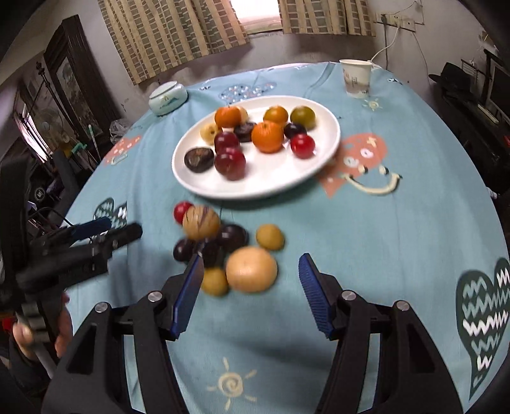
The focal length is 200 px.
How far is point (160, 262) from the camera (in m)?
0.216
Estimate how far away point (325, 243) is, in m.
0.180
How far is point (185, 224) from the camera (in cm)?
19.9
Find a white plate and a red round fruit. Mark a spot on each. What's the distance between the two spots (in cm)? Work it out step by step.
White plate: pixel (270, 173), depth ≈ 24.9 cm
Red round fruit: pixel (302, 144), depth ≈ 23.4 cm
Difference across the image ≈ 5.3 cm
Depth difference = 24.9 − 23.4 = 1.5 cm
Total distance = √(difference across the image² + depth difference²) = √(5.3² + 1.5²) = 5.5 cm
